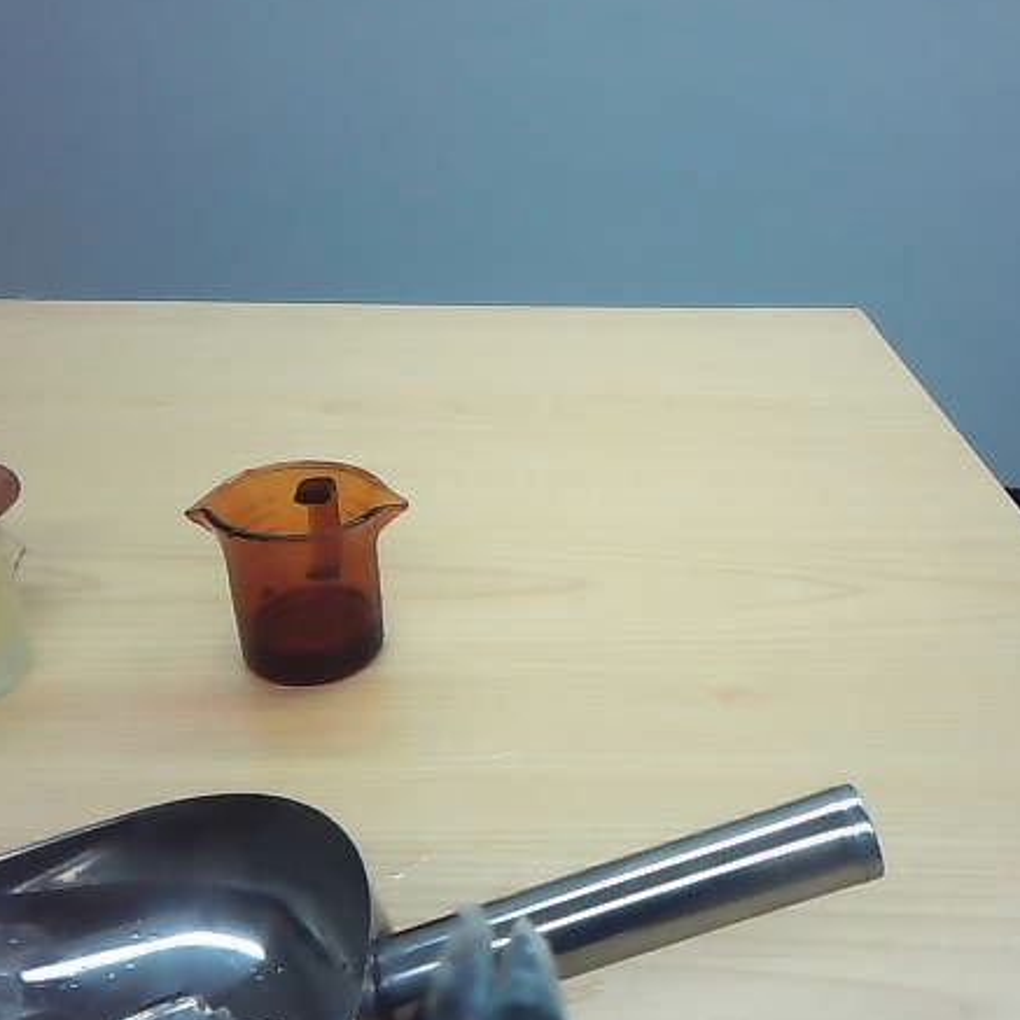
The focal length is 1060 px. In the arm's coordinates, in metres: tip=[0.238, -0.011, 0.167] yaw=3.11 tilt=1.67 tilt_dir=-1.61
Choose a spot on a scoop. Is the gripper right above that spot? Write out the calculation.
Scoop: at (225, 904)
Going straight down, the gripper lands: below the picture
Gap right in the picture ~ -0.073 m
Gap up in the picture ~ 0.106 m
Picture right, in the arm's axes = (cos(yaw), sin(yaw)) = (cos(3.11), sin(3.11)) = (-1.000, 0.032)
Picture up, in the arm's axes = (-sin(yaw), cos(yaw)) = (-0.032, -1.000)
Move = gap right * picture right + gap up * picture up = -0.073 * (-1.000, 0.032) + 0.106 * (-0.032, -1.000) = (0.070, -0.108) m
New position = tip + move = (0.238, -0.011) + (0.070, -0.108) = (0.308, -0.119) m
Distance to move = sqrt(0.070**2 + (-0.108)**2) = 0.129 m
Lined up (within 0.02 m)? 0.129 >= 0.02, so no
